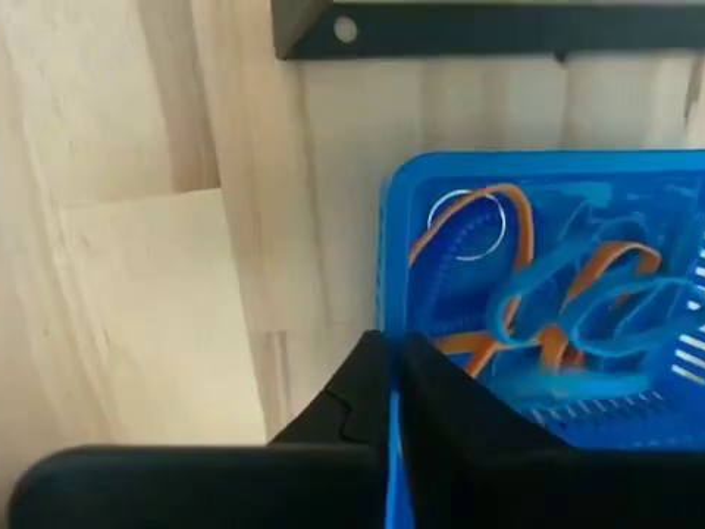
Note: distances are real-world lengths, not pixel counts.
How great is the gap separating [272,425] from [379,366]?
4.01 inches

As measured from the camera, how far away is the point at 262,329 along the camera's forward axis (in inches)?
6.20

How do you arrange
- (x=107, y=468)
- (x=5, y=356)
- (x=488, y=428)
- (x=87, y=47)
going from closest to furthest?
(x=107, y=468), (x=488, y=428), (x=87, y=47), (x=5, y=356)

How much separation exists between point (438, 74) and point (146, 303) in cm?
11.3

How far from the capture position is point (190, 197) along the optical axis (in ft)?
0.454

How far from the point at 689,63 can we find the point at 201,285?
0.177 metres

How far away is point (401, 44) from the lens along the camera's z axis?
5.34 inches

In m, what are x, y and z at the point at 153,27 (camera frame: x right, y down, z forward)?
(-0.051, -0.061, 0.122)

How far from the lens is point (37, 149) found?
0.126 metres

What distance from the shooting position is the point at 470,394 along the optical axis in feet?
0.238

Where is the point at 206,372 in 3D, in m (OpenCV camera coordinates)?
(-0.049, 0.036, 0.158)

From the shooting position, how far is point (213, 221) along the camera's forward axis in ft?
0.467

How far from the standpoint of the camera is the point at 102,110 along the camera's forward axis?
0.126m

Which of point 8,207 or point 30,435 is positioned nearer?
point 8,207

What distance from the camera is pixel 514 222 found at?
150mm

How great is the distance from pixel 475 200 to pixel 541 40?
5.3 centimetres

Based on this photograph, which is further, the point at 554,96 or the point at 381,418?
the point at 554,96
